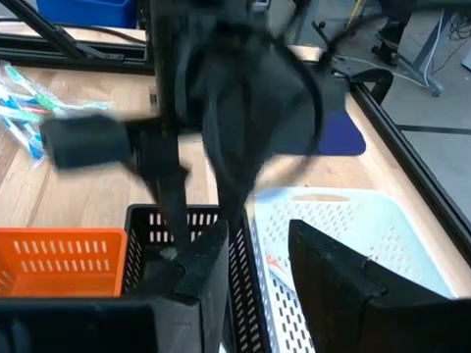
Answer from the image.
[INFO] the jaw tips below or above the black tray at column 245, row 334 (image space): above
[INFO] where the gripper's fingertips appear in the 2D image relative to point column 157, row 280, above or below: above
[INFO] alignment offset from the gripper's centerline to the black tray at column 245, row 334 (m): 0.005 to the right, 0.151 down
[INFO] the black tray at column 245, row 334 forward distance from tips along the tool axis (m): 0.097
